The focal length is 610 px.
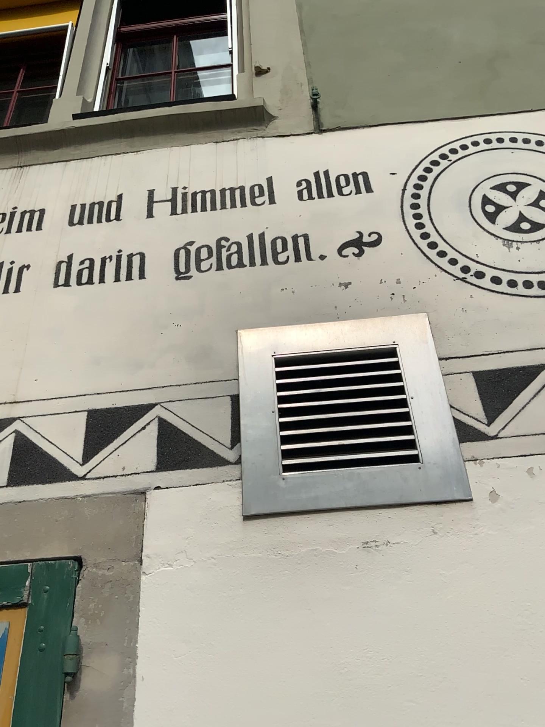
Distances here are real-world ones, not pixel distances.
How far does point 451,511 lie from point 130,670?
820 mm

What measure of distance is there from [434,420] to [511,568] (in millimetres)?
390

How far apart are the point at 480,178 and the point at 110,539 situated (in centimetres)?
161

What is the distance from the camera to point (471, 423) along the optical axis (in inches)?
62.1

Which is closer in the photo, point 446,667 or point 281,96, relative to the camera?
point 446,667

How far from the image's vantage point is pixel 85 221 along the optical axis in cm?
209

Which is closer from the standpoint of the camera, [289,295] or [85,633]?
[85,633]

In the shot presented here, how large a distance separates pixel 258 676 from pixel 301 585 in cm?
21

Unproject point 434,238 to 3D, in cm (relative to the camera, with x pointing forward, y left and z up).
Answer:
(192, -52, 37)

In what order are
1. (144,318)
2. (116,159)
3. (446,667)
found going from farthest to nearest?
(116,159)
(144,318)
(446,667)

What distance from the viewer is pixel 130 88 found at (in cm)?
301

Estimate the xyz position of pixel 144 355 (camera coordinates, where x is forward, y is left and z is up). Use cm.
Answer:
(177, 37, 0)

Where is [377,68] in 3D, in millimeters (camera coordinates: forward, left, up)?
(2410, -422, 1144)

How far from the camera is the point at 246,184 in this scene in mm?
2119

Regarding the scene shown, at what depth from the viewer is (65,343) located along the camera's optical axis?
71.5 inches

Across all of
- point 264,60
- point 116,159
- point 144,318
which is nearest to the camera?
point 144,318

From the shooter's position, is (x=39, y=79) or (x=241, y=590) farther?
(x=39, y=79)

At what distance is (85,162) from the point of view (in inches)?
89.4

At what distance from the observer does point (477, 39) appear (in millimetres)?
2451

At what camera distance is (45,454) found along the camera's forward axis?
5.36 ft

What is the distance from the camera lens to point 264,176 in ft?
7.01

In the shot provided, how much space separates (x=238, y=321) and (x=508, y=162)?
3.60 ft

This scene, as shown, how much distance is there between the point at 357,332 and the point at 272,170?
0.76m
